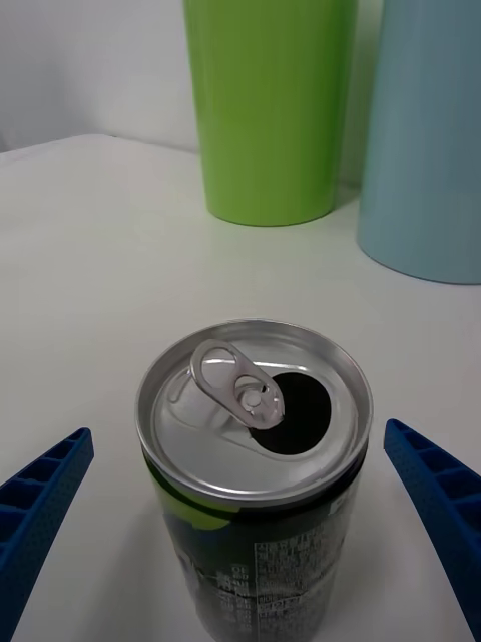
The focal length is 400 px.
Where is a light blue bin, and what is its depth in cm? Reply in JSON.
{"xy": [421, 193], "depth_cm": 28.4}
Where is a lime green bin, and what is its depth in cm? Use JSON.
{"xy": [270, 98], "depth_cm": 33.9}
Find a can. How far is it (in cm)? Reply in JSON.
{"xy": [256, 459], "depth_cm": 7.6}
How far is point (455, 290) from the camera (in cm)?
30.1
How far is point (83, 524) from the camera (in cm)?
17.1
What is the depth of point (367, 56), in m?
0.406
